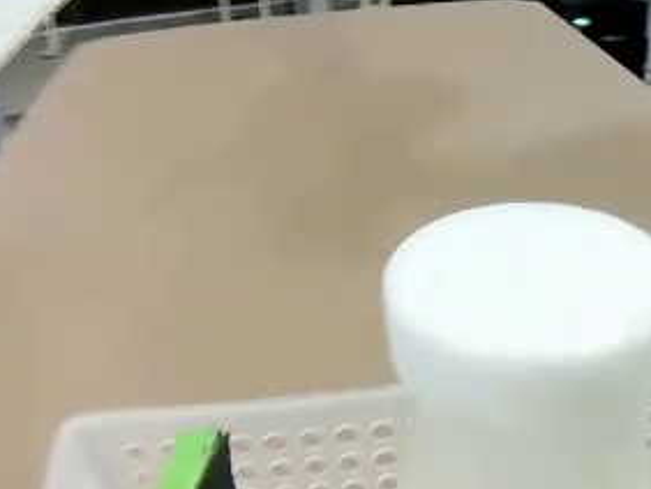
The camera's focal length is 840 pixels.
Say the depth of the point at (430, 17). [m]
=> roughly 0.968 m
Estimate the distance between the camera and the point at (141, 280). [m]
=> roughly 0.493 m
Judge whether the point at (534, 10) lies more than 2 m away from the camera.
=> no
For this photo, is the point at (111, 10) or the point at (476, 49) closer to the camera?
=> the point at (476, 49)
Am I right that the point at (248, 81) is closer to the camera than the point at (88, 261), or not?
=> no
